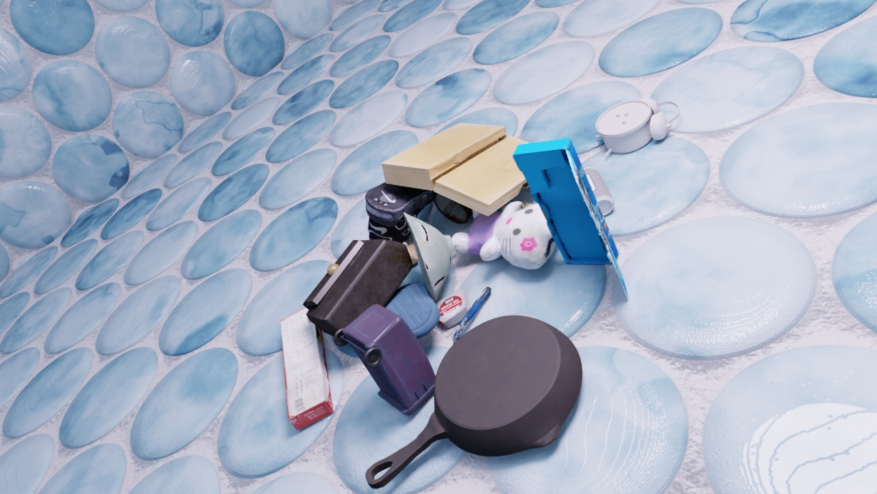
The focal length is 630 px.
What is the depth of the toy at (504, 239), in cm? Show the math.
Edges: (451, 236), (552, 236)
Real size ≈ 18.2 cm
Size in the image = 552 - 451 = 101 px
Depth = focal length · real size / size in the image = 630 · 18.2 / 101 = 113.5 cm
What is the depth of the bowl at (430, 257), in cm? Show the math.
Edges: (413, 216), (437, 301)
Real size ≈ 16.0 cm
Size in the image = √((437 - 413)² + (301 - 216)²) = 88 px
Depth = focal length · real size / size in the image = 630 · 16.0 / 88 = 114.5 cm
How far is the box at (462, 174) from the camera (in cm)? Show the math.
Edges: (388, 159), (512, 199)
Real size ≈ 25.4 cm
Size in the image = √((512 - 388)² + (199 - 159)²) = 130 px
Depth = focal length · real size / size in the image = 630 · 25.4 / 130 = 123.1 cm
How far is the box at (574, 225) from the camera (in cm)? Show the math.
Edges: (548, 141), (626, 295)
Real size ≈ 26.1 cm
Size in the image = √((626 - 548)² + (295 - 141)²) = 173 px
Depth = focal length · real size / size in the image = 630 · 26.1 / 173 = 95.0 cm
